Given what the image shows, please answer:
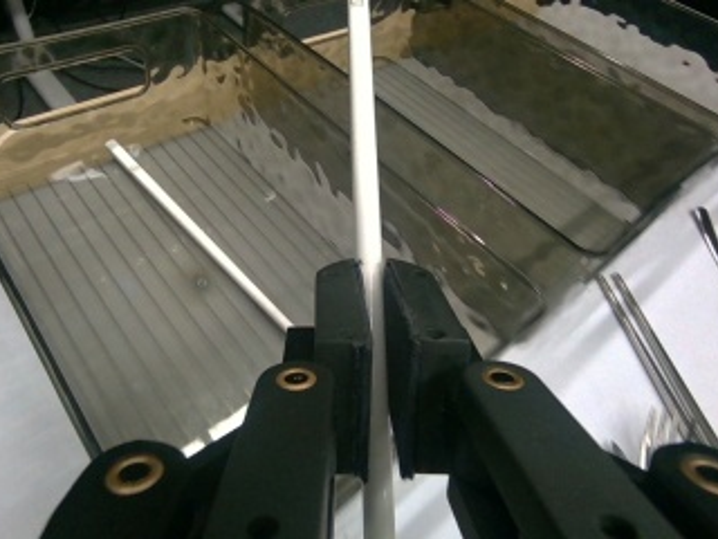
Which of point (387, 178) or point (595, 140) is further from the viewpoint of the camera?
point (595, 140)

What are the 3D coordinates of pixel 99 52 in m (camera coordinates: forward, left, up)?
(0.253, 0.141, 0.118)

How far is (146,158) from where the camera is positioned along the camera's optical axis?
299 mm

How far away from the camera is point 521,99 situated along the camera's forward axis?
36.9 centimetres

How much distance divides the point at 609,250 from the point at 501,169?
0.16 m

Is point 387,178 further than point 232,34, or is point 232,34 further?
point 232,34

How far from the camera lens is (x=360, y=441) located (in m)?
0.08

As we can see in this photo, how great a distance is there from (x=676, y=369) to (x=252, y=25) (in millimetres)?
315

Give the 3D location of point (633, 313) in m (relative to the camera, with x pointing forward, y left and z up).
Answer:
(0.296, -0.160, -0.026)

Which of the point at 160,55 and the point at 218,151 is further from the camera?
the point at 218,151

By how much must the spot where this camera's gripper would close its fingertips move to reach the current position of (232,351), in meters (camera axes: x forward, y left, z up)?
(0.116, 0.063, -0.032)

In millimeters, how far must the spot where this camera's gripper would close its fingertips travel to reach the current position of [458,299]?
116

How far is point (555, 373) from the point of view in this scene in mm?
260

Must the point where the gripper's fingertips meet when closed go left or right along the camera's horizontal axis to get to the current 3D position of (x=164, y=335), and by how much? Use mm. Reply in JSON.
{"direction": "left", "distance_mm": 95}

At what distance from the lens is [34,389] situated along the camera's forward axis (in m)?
0.20

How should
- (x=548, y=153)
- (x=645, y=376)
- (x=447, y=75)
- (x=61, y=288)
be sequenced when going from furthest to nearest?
(x=447, y=75) > (x=548, y=153) > (x=645, y=376) > (x=61, y=288)

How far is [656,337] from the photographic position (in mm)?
286

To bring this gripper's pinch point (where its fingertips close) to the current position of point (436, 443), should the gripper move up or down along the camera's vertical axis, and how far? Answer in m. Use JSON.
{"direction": "down", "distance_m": 0.021}

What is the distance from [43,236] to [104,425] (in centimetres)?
11.5

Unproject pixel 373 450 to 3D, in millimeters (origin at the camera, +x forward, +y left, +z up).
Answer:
(87, -2, -32)

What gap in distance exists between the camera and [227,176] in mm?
301

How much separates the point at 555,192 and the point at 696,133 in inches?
3.34

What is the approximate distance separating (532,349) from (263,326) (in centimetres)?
14.3

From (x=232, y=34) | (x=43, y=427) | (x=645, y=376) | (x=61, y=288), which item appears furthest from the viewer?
(x=232, y=34)

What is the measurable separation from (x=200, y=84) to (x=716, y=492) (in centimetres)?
32.6

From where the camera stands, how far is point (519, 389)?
0.227 feet

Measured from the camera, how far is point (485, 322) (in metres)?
0.22
